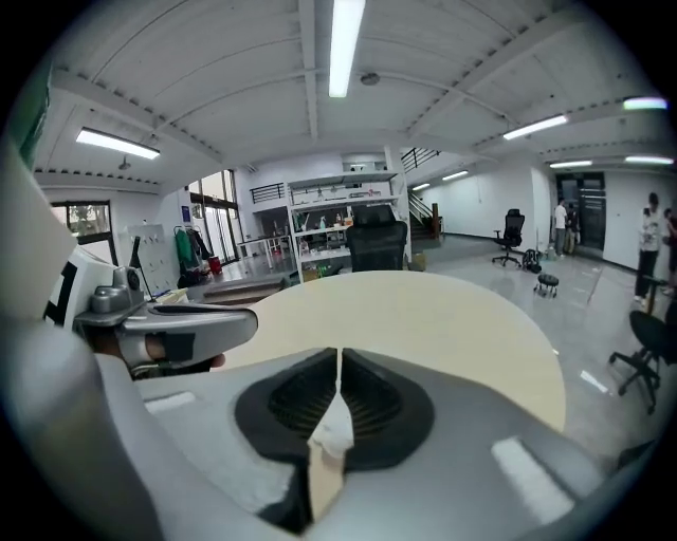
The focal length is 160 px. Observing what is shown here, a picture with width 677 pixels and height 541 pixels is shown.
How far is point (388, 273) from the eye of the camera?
83.3 centimetres

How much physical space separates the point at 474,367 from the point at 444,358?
6.7cm

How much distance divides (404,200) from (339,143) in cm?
165.7

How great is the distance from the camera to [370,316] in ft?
1.63

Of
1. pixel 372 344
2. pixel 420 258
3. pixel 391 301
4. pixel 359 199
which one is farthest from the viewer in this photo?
pixel 420 258

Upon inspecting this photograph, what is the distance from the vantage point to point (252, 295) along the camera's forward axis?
2.65 meters

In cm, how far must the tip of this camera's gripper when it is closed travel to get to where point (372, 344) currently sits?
31.2

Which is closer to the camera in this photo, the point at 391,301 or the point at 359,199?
the point at 391,301

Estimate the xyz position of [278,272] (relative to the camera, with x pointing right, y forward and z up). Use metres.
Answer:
(-1.412, 3.539, 0.026)

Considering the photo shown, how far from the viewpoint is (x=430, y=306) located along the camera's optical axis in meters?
0.48

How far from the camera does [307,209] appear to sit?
2.60m

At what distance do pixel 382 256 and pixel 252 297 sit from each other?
2.37 meters

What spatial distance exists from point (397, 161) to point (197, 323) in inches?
143.02

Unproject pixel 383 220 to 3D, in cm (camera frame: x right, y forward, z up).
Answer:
(34.6, 121.6, 42.3)

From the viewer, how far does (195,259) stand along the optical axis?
10.735 ft

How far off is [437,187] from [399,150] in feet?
10.81

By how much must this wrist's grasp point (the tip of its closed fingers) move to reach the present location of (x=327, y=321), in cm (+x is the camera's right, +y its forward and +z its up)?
(-3.4, 39.7, -10.4)

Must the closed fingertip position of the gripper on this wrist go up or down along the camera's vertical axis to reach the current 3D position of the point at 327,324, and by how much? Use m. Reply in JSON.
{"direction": "down", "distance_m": 0.110}

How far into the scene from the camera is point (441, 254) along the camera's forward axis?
3.55 m

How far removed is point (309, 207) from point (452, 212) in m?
5.05

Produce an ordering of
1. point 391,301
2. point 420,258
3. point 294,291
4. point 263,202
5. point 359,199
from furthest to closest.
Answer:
point 263,202
point 420,258
point 359,199
point 294,291
point 391,301

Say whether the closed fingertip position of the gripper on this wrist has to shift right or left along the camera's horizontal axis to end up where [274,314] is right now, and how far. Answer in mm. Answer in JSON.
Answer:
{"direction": "left", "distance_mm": 239}

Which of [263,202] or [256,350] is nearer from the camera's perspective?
[256,350]

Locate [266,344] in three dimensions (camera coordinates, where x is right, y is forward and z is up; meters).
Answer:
(-0.211, 0.410, -0.205)

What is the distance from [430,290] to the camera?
58.5 centimetres

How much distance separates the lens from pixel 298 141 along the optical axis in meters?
2.45

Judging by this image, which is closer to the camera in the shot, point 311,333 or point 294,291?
point 311,333
